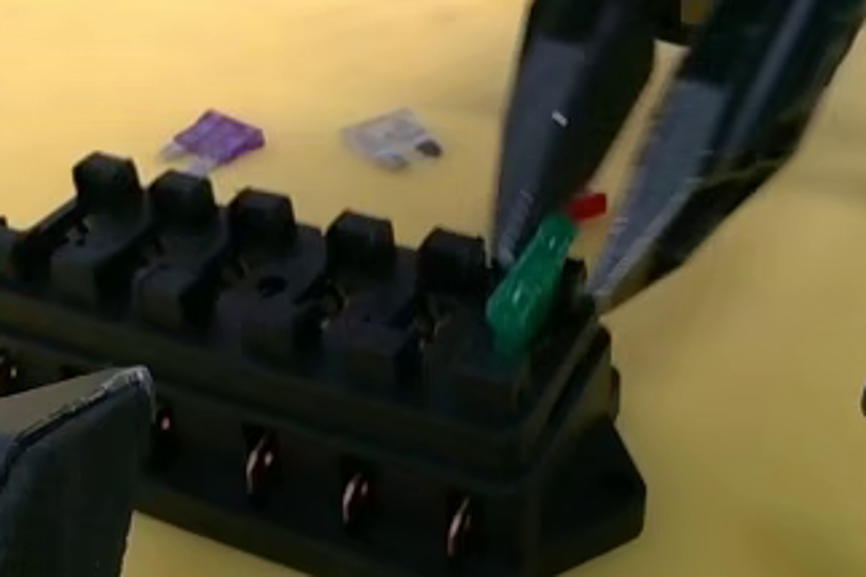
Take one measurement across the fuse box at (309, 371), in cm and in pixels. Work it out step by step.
Real size ≈ 4.9 cm
Opposite edges: (268, 559), (344, 213)
Apparent size = √((344 − 268)² + (559 − 213)²) = 354 px
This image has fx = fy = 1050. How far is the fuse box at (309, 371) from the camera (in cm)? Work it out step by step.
Distance from the camera = focal length × real size ÷ apparent size = 1050 × 4.9 ÷ 354 = 14.5 cm
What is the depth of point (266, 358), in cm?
13.7
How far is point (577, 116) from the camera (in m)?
0.145
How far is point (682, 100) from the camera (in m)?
0.137
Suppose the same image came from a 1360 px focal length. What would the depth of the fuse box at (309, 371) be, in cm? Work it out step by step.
Distance from the camera = focal length × real size ÷ apparent size = 1360 × 4.9 ÷ 354 = 18.8 cm
